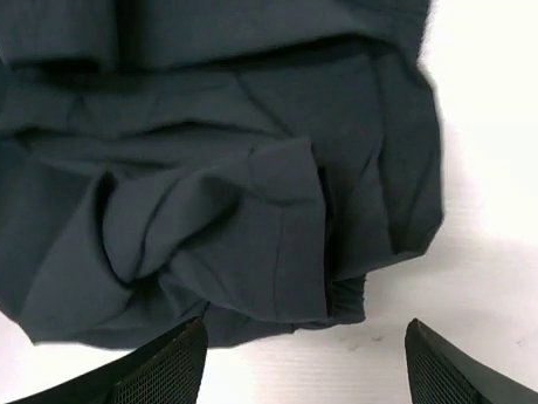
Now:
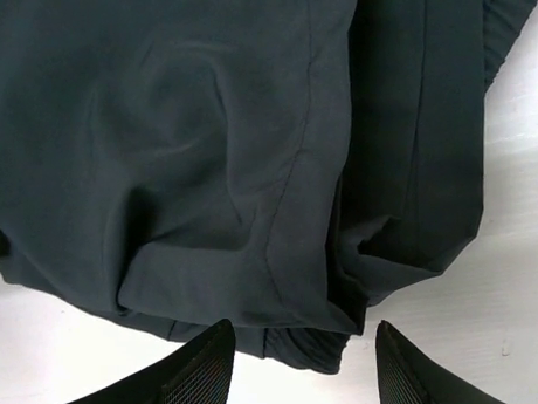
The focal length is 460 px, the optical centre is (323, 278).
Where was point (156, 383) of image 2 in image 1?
on the gripper
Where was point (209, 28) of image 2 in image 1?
[301, 12]
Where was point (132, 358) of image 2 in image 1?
hidden
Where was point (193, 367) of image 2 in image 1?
on the gripper
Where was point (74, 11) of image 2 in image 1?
out of view
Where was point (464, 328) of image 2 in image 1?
hidden
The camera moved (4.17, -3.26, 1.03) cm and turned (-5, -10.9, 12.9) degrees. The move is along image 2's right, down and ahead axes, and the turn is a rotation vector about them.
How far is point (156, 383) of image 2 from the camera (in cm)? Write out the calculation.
In image 1: it moves with the camera, so can't triangulate
Depth: about 9.2 cm
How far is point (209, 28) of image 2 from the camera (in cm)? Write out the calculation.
In image 1: (301, 12)
Lens distortion: small
Without the rotation = (301, 12) rotated by (5, 10.9, -12.9) degrees = (322, -41)
Disparity in x = 322 - 209 = 113 px
Pixels from centre = 322 - 323 = -1 px
Depth = (focal length * move right - pixels from centre * move ahead) / disparity = (460 * 4.17 - (-1) * 1.03) / 113 = (1918.2 - (-1.03)) / 113 = 1919.23 / 113 = 17.0 cm
